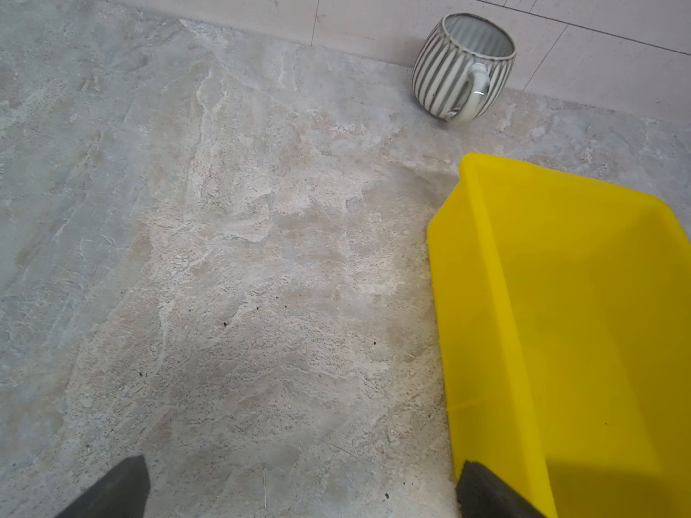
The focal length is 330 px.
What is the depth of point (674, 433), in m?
0.233
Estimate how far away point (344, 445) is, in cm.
20.1
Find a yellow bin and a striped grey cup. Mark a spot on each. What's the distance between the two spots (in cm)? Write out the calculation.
Yellow bin: at (614, 403), depth: about 25.1 cm
Striped grey cup: at (466, 56), depth: about 32.0 cm
Difference across the image: about 29.8 cm
Depth difference = 32.0 - 25.1 = 6.9 cm
Straight-line distance = sqrt(difference across the image^2 + depth difference^2) = sqrt(29.8^2 + 6.9^2) = 30.6 cm
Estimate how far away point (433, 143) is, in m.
0.358
